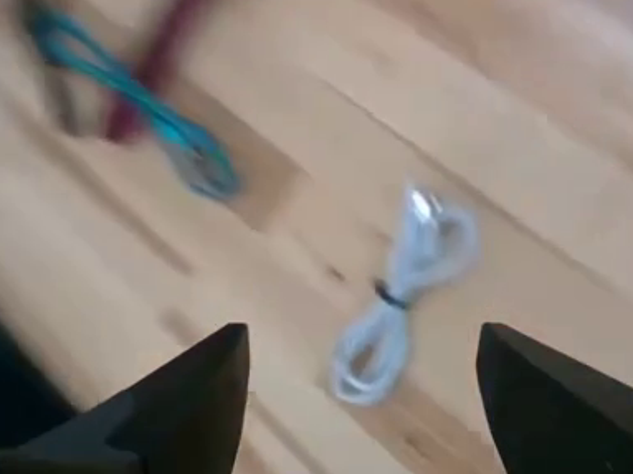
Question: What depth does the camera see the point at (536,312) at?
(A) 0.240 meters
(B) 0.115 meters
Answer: (A)

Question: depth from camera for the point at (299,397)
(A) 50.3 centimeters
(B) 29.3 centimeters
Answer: (B)

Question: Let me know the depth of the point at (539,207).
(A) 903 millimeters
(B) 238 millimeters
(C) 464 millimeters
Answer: (B)

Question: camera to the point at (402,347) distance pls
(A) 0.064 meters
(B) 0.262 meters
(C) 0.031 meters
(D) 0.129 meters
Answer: (B)

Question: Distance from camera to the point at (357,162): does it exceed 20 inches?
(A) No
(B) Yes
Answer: (A)

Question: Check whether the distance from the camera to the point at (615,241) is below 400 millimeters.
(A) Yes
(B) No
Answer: (A)

